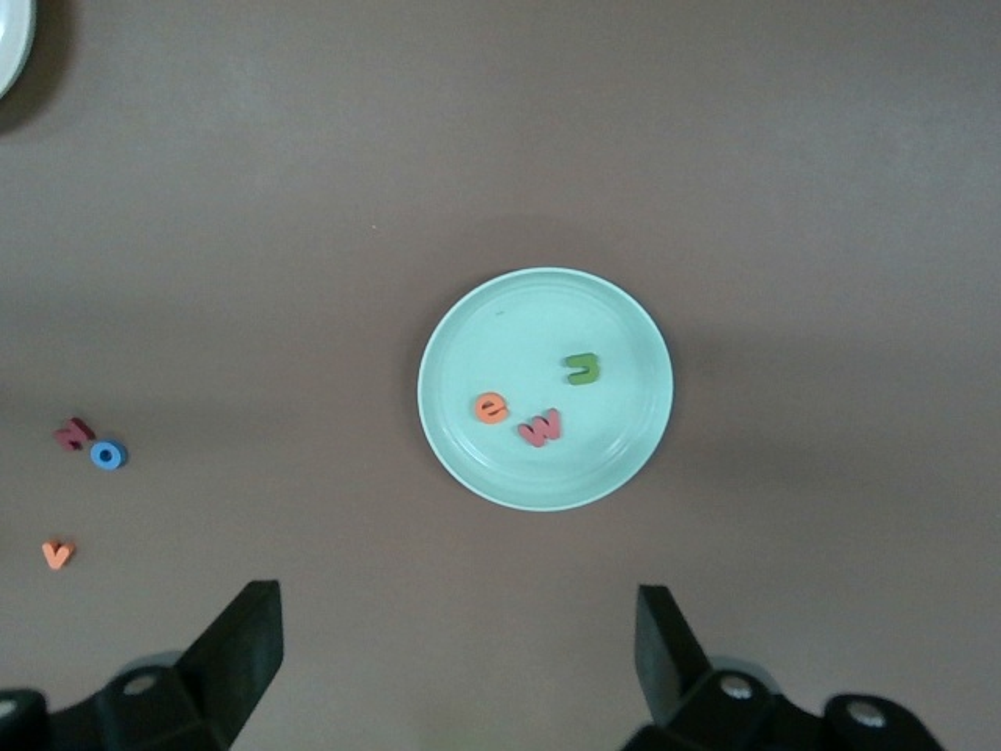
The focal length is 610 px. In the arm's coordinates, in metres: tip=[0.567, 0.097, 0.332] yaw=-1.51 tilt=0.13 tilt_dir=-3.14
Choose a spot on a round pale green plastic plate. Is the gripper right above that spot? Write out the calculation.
Round pale green plastic plate: at (505, 340)
Going straight down, the gripper lands at: (489, 352)
Gap right in the picture ≈ 0.014 m
Gap up in the picture ≈ 0.010 m
Picture right, in the arm's axes = (cos(yaw), sin(yaw)) = (cos(-1.51), sin(-1.51)) = (0.061, -0.998)
Picture up, in the arm's axes = (-sin(yaw), cos(yaw)) = (0.998, 0.061)
Move = gap right × picture right + gap up × picture up = 0.014 × (0.061, -0.998) + 0.010 × (0.998, 0.061) = (0.011, -0.013) m
Target = tip + move = (0.567, 0.097) + (0.011, -0.013) = (0.578, 0.084) m
Distance to move = √(0.011² + (-0.013)²) = 0.017 m
Lined up (within 0.02 m)? 0.017 < 0.02, so yes
